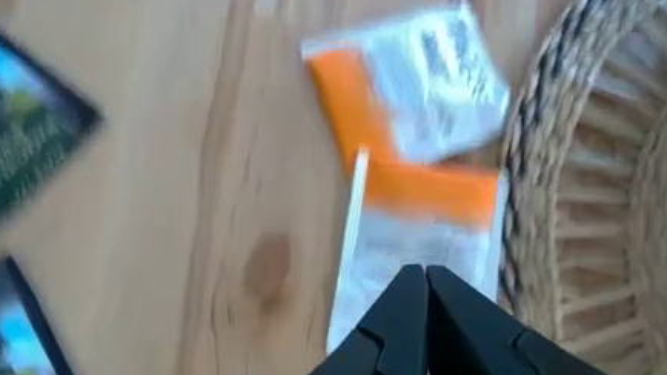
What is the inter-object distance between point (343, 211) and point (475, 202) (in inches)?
2.25

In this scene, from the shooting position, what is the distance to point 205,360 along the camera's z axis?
193mm

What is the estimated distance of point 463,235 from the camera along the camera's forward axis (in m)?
0.21

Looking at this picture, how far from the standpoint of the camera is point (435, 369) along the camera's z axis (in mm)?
88

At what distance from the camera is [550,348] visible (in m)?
0.07

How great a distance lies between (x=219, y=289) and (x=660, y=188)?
0.20 metres

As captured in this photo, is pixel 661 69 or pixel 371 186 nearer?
pixel 371 186

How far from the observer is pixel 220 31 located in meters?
0.22

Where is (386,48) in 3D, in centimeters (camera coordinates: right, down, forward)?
(2.5, -6.3, 22.6)

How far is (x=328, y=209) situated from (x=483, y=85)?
0.09 meters

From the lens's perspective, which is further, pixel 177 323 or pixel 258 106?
pixel 258 106

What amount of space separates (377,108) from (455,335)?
15.5cm

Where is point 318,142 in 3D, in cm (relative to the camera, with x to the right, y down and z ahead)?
(-0.6, -1.9, 21.6)

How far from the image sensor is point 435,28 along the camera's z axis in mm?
230

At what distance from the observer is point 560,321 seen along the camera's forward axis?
201 millimetres

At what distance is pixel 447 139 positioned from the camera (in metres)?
0.22

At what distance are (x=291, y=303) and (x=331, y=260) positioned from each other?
0.076ft

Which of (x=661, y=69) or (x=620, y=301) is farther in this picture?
(x=661, y=69)

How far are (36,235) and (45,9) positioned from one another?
0.311ft

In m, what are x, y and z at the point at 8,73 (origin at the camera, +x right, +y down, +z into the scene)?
(-0.128, -0.045, 0.212)

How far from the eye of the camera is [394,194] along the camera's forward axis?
0.21m
